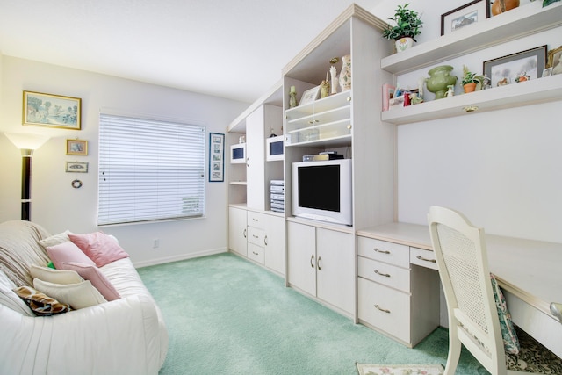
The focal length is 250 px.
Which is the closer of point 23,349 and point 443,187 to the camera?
point 23,349

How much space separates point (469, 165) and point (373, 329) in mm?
1431

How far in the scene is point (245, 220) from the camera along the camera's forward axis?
12.3 ft

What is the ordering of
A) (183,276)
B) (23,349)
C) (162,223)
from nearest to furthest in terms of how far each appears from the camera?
(23,349), (183,276), (162,223)

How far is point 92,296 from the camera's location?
129 cm

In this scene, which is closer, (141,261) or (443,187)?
(443,187)

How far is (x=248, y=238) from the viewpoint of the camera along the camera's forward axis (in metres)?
3.66

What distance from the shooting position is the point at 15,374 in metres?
0.97

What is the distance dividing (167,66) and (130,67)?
0.46m

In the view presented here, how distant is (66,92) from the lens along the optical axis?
309cm

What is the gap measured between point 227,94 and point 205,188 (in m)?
1.59

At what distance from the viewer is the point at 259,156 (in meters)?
3.40

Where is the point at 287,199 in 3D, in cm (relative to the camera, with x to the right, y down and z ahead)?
(7, 13, 270)

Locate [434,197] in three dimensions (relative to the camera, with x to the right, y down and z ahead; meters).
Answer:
(1.24, 0.08, 2.02)

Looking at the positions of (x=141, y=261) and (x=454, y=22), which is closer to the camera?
(x=454, y=22)

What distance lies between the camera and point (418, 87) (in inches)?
79.6

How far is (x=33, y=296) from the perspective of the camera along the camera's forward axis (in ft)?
3.84

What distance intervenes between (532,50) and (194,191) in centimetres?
394

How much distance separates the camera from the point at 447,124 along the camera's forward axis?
195 cm

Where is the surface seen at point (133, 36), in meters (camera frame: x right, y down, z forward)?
(-1.45, -1.48, 2.44)

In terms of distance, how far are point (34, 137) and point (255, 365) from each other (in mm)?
3126

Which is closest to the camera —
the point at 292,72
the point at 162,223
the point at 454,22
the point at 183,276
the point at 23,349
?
the point at 23,349

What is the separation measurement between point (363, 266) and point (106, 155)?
346 centimetres
